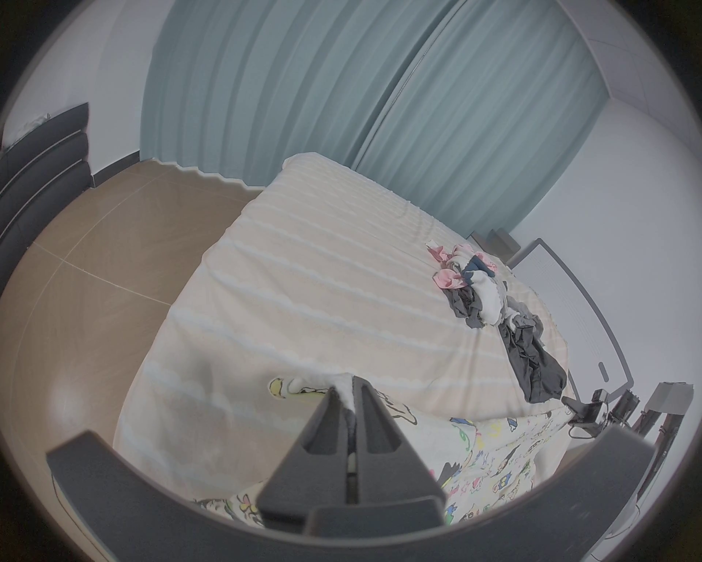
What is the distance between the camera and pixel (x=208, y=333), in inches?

7.3 inches

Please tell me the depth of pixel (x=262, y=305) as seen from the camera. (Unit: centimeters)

24.5 centimeters

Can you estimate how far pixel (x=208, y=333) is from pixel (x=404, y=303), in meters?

0.352 meters

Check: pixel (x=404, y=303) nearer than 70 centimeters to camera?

Yep

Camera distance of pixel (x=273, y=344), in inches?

8.6 inches

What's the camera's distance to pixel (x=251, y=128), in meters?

0.924 meters

